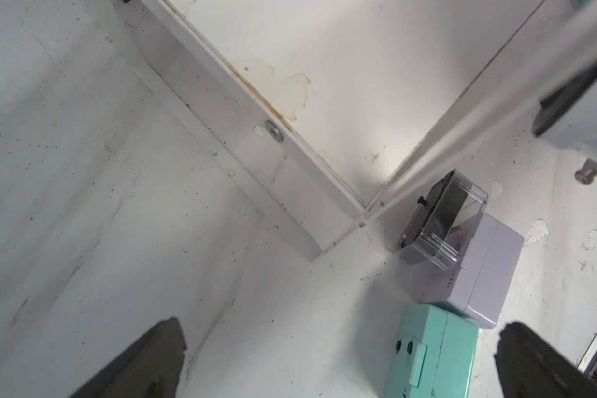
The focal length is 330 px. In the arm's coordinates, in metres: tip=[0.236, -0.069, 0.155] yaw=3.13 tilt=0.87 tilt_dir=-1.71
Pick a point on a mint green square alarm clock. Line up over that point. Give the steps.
Mint green square alarm clock: pixel (434, 348)
Going straight down, the gripper lands at: (314, 319)
Gap right in the picture ≈ 0.062 m
Gap up in the picture ≈ -0.012 m
Picture right, in the arm's axes = (cos(yaw), sin(yaw)) = (cos(3.13), sin(3.13)) = (-1.000, 0.012)
Picture up, in the arm's axes = (-sin(yaw), cos(yaw)) = (-0.012, -1.000)
Move = gap right × picture right + gap up × picture up = 0.062 × (-1.000, 0.012) + (-0.012) × (-0.012, -1.000) = (-0.062, 0.013) m
New position = tip + move = (0.236, -0.069) + (-0.062, 0.013) = (0.174, -0.056) m
Length of the move = √((-0.062)² + 0.013²) = 0.063 m
Already lined up (within 0.02 m)? 0.063 ≥ 0.02, so no
